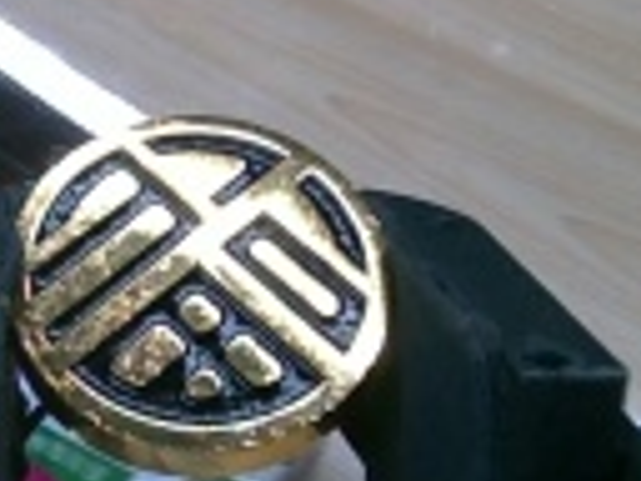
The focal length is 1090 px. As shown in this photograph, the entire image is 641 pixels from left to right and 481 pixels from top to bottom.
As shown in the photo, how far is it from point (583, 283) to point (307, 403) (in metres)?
0.231

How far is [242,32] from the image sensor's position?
0.349 m

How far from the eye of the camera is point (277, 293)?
3.68 inches

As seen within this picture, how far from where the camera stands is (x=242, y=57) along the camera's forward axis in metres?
0.343

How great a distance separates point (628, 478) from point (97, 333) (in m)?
0.041

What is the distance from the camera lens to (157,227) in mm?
96

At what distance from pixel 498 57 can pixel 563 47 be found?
0.021 meters

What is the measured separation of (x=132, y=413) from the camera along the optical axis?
0.087 metres

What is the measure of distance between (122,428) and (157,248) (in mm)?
17

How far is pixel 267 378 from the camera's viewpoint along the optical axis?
0.292ft

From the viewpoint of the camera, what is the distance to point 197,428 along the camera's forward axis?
8.6 cm

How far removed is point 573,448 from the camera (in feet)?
0.252

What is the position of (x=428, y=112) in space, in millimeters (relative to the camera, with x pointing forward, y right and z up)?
(337, 30, 38)

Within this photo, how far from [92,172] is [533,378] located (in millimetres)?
44

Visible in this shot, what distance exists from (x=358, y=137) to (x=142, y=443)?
25.0cm

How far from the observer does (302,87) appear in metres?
0.338

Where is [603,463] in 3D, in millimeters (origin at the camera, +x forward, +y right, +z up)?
(78, 18, -15)

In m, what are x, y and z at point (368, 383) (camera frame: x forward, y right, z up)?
(0.093, 0.003, -0.012)
